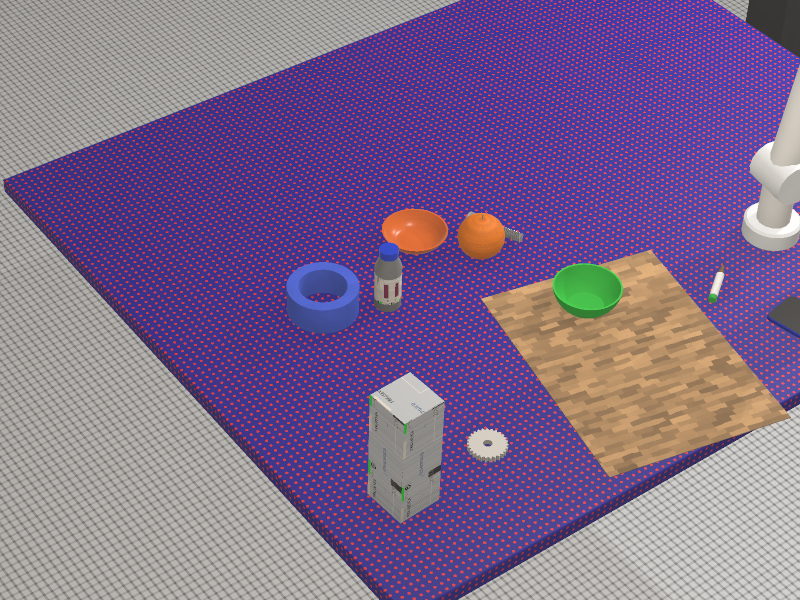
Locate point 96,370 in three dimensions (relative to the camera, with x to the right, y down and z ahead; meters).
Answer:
(-0.629, 0.146, 3.995)

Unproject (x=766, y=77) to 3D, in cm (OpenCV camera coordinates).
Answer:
(66.4, -40.3, 349.2)

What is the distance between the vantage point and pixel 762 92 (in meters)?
3.457

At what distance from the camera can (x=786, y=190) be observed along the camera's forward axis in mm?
3044

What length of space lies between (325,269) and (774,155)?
731 millimetres

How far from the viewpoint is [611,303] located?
118.09 inches

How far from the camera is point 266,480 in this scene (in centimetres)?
377.8

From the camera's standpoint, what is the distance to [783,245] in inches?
122.75

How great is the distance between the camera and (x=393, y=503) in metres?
2.661

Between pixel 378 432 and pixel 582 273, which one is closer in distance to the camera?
pixel 378 432

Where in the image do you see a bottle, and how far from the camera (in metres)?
[388,278], 2.949 metres

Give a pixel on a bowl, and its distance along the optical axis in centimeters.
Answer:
(587, 290), 303.3 centimeters

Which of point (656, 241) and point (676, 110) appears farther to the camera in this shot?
point (676, 110)

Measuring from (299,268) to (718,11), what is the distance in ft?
3.673

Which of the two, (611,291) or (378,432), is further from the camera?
(611,291)

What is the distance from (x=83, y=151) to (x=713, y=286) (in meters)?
1.084

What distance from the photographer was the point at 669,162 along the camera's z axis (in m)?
3.297

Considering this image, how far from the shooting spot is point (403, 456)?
8.469 ft

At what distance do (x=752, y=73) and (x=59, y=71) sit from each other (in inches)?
77.41
